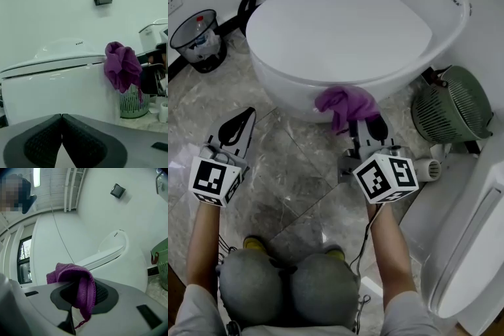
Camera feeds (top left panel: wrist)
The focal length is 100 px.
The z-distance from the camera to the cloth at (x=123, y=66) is 22.0 centimeters.
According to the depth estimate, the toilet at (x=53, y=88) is 17.8 centimeters from the camera.
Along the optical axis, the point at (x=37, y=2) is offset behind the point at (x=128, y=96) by 12.8 centimeters.
